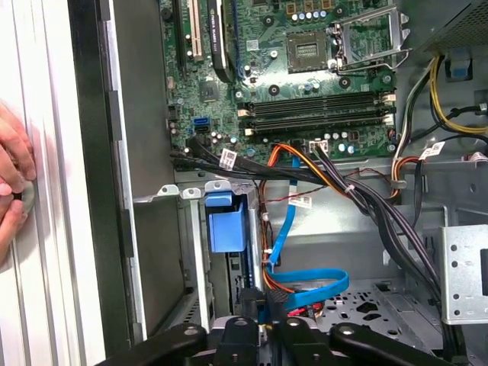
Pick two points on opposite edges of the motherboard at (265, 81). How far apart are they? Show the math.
Actual size ≈ 24.9 cm
Opposite edges: (166, 81), (395, 81)
Size in the image = 395 − 166 = 229 px
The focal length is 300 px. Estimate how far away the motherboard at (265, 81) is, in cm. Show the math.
Depth = focal length × actual size / size in the image = 300 × 24.9 / 229 = 32.6 cm
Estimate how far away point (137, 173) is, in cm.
23.4
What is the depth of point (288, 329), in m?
0.11
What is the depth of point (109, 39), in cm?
19.4
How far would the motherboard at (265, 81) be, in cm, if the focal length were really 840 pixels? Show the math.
Depth = focal length × actual size / size in the image = 840 × 24.9 / 229 = 91.3 cm
